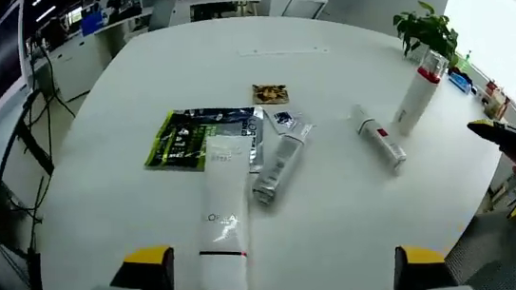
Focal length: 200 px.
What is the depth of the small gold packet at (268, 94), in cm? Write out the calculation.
Real size ≈ 6.2 cm
Opposite edges: (253, 94), (287, 94)
Size in the image = 287 - 253 = 34 px
Distance = focal length * real size / size in the image = 200 * 6.2 / 34 = 36.5 cm
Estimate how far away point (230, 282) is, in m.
0.134
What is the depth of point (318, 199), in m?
0.225
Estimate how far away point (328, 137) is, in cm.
29.4
